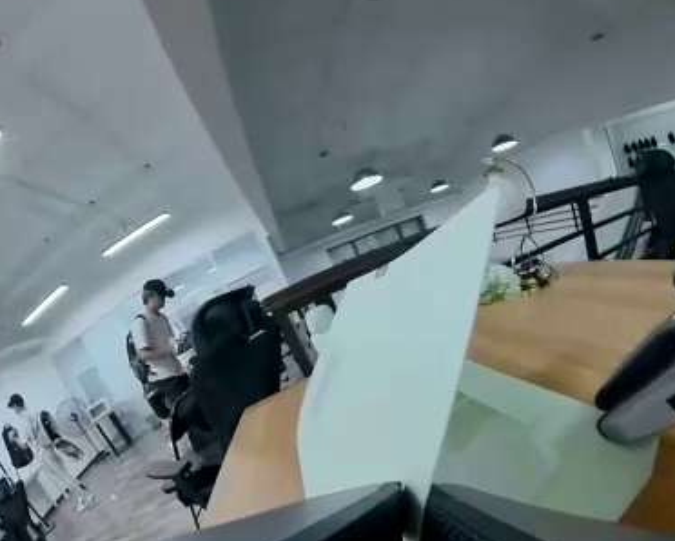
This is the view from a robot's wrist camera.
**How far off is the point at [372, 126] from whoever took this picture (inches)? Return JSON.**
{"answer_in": 189.5}

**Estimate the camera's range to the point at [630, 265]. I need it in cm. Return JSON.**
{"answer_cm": 50.9}

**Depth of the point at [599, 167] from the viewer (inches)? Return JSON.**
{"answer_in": 164.5}

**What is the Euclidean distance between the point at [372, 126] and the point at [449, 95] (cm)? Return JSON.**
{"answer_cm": 144.3}

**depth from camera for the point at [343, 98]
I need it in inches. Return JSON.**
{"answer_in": 161.1}

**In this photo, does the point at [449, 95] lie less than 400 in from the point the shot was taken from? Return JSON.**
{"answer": true}

